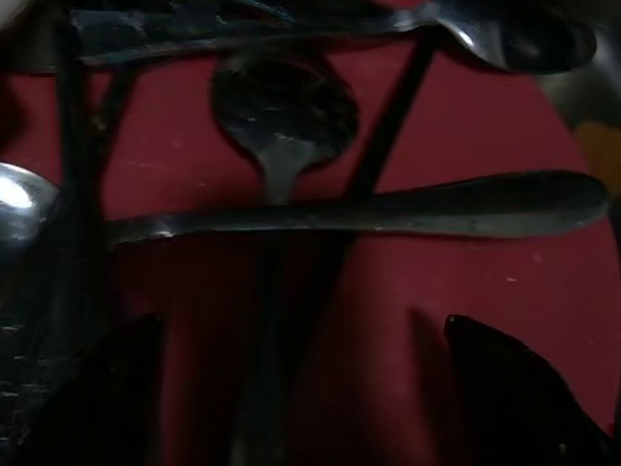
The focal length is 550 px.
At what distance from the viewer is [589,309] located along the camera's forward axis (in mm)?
136

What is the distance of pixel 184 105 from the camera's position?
0.484 ft

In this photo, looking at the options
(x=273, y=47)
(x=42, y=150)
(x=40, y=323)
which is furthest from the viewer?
(x=273, y=47)

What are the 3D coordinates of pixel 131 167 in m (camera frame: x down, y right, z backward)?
(-0.016, -0.044, -0.133)

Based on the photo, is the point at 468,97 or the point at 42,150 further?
the point at 468,97

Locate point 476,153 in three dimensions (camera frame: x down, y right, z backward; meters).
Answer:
(-0.022, 0.047, -0.162)

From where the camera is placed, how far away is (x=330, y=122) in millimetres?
147

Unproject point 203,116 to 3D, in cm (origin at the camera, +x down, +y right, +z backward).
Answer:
(-3.1, -2.8, -14.7)

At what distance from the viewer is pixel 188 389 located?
104mm

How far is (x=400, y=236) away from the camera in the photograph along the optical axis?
0.14 metres

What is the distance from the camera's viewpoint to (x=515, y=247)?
5.70 inches

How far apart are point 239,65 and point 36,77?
0.05 metres

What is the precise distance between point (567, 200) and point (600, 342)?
3.6cm

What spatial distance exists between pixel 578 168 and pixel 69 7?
14.8cm

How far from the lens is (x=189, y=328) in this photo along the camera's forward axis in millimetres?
111

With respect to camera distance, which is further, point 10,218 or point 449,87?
point 449,87

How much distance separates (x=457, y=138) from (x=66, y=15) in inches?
4.45

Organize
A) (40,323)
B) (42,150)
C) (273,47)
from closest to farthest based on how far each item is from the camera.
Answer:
1. (40,323)
2. (42,150)
3. (273,47)

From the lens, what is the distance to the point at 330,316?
12.5 cm

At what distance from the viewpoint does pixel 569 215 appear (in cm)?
14.4

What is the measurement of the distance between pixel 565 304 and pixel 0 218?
130mm

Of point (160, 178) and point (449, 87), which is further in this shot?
point (449, 87)
